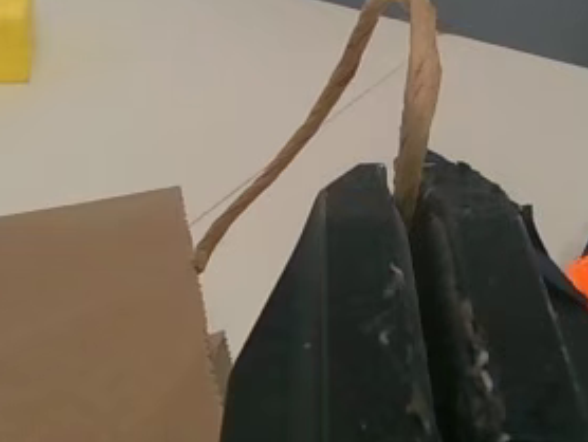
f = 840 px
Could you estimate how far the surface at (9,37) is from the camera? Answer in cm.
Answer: 53.7
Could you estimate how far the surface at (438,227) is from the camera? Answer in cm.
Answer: 7.6
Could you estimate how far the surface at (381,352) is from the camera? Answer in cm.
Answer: 6.2
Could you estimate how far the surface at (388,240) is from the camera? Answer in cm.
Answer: 7.4
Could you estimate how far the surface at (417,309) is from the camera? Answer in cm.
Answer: 7.3
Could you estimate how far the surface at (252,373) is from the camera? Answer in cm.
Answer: 6.6
